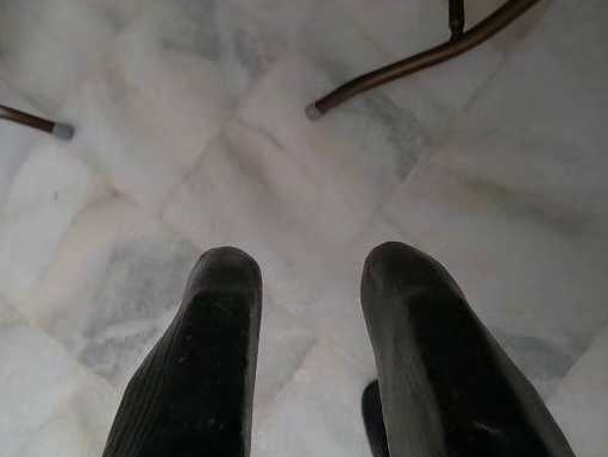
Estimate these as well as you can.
Q: Camera distance of the spot at x=417, y=162, in centimetres? Digits only.
A: 72.9
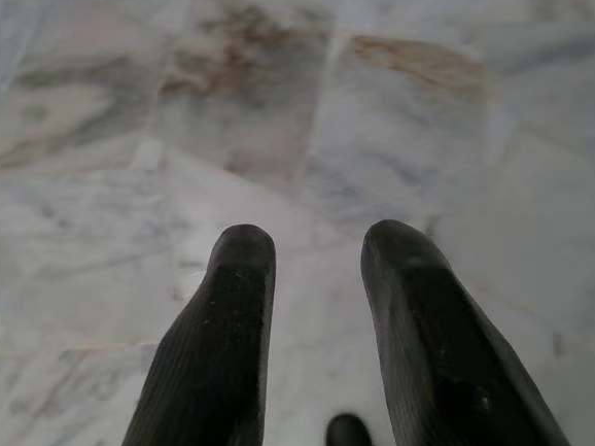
Q: Camera distance of the spot at x=112, y=16, in centimetres? Digits only.
A: 88.5
